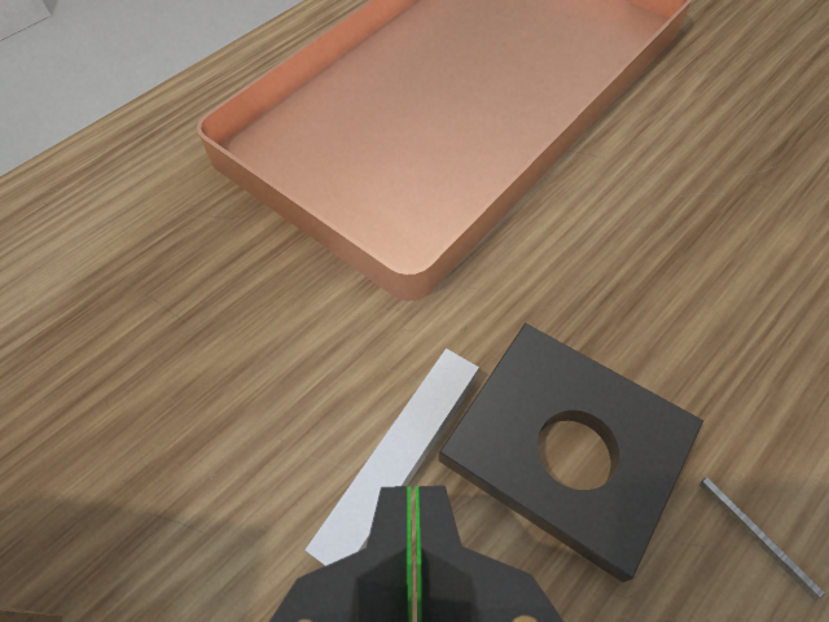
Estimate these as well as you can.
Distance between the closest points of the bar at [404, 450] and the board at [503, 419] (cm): 0.4
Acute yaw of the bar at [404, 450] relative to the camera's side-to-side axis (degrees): 57
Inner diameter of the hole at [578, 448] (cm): 2.5
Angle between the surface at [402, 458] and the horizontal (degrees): 0
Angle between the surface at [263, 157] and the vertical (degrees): 90
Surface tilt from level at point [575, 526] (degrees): 0
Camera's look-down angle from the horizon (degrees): 60
